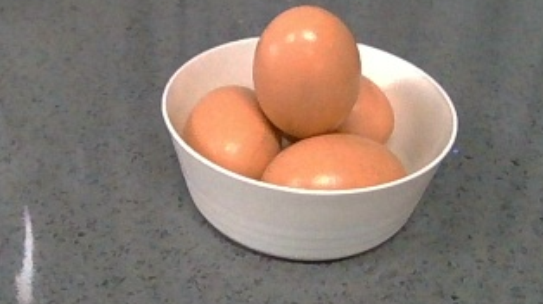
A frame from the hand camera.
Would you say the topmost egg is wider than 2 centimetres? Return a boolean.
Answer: True
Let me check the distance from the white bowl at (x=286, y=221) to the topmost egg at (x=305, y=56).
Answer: 6.0 centimetres
